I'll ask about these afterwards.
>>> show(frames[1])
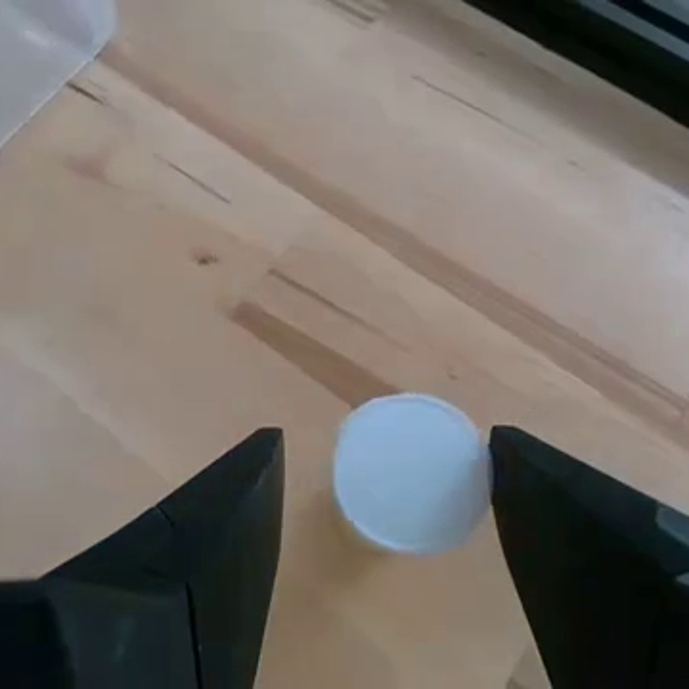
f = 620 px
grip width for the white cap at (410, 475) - 0.026 metres
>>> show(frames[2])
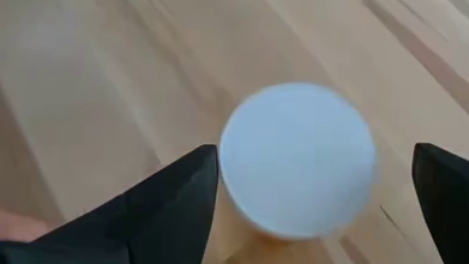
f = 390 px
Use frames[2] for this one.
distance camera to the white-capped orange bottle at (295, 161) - 0.107 metres
